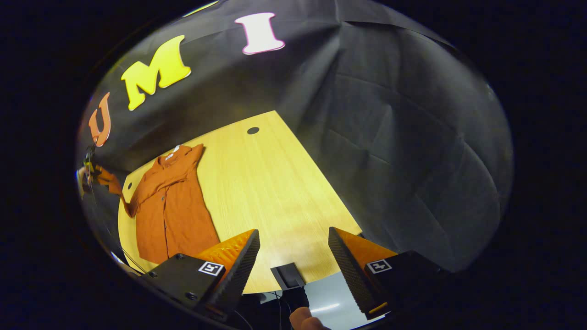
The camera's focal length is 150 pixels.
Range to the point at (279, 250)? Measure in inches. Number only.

11.3

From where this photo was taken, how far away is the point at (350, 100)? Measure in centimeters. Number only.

65.2

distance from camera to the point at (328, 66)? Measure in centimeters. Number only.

58.9

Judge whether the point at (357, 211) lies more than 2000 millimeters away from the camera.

no

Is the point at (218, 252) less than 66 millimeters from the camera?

no

